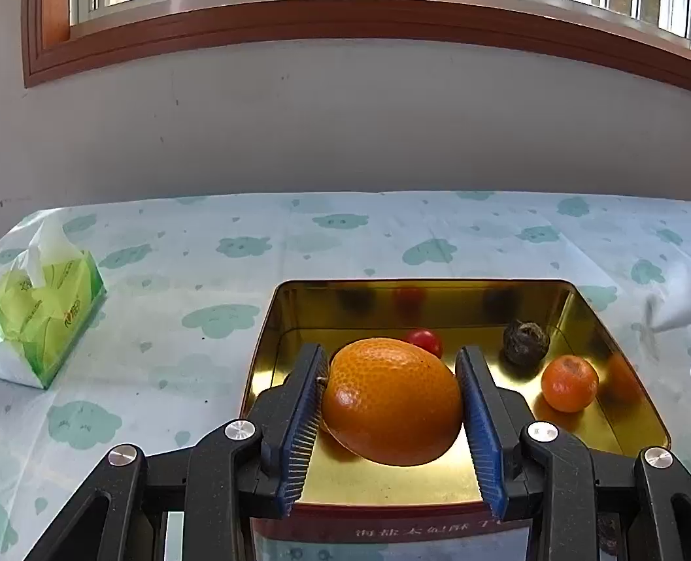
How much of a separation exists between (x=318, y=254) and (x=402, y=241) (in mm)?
95

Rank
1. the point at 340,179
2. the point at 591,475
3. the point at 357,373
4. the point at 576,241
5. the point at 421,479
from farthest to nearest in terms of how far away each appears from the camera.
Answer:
the point at 340,179 > the point at 576,241 > the point at 421,479 > the point at 357,373 > the point at 591,475

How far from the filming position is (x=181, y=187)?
0.67m

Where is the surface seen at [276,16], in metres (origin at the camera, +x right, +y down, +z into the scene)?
(-0.117, -0.398, 0.512)

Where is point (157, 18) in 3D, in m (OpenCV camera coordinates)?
(-0.322, -0.414, 0.502)

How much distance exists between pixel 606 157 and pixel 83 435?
85.8 centimetres

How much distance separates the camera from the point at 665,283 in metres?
0.36

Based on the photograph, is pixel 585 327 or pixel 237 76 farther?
pixel 237 76

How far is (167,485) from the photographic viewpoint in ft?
0.23

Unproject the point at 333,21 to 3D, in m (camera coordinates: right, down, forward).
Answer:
(-0.028, -0.388, 0.518)

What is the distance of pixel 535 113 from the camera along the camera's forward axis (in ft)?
1.93

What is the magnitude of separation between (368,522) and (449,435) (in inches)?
3.74

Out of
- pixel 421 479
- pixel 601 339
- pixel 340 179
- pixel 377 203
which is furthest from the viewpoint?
pixel 340 179

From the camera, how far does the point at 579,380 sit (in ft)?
0.74

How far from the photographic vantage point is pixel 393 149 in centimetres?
63.4

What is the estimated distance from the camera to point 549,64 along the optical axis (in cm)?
53.9

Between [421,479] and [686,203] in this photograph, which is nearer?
[421,479]

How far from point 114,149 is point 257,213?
1.233 feet

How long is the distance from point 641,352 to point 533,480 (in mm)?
285

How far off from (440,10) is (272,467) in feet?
2.08

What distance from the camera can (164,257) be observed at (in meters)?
0.42

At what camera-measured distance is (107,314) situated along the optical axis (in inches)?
13.31

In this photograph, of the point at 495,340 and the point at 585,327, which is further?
the point at 495,340
